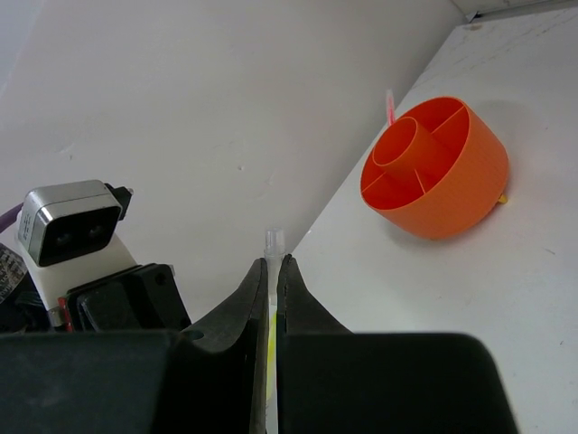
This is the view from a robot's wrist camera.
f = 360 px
nearer to lens (the spot at pixel 434,109 / the spot at pixel 478,47): spot at pixel 434,109
closest between the spot at pixel 129,404 and the spot at pixel 66,144: spot at pixel 129,404
the spot at pixel 209,189 camera distance (cm): 66
